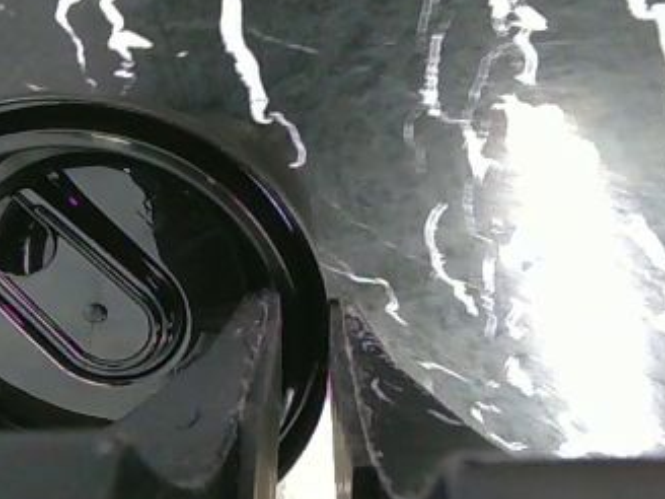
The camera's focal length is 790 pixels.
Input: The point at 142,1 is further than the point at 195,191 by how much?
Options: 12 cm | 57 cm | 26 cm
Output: 12 cm
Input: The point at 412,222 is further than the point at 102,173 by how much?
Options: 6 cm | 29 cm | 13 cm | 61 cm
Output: 13 cm
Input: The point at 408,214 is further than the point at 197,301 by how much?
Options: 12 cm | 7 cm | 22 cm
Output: 12 cm
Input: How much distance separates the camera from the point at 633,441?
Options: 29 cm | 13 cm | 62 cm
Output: 29 cm
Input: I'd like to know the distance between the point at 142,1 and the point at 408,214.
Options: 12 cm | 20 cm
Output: 12 cm
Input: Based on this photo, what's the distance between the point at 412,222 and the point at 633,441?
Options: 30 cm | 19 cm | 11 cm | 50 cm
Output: 11 cm
